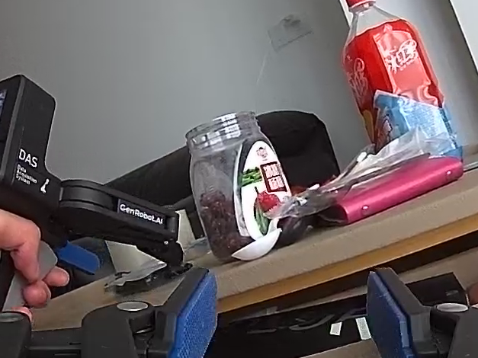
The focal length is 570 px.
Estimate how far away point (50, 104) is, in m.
0.329
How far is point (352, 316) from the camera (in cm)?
37.8
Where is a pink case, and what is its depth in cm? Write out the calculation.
Pixel: (418, 176)
Endpoints: (324, 217), (461, 158)
Span in pixels = √((461 − 324)² + (217 − 158)²) = 149 px
Real span ≈ 11.6 cm
Distance = focal length × real span ÷ span in pixels = 570 × 11.6 ÷ 149 = 44.4 cm
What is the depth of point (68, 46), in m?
2.725
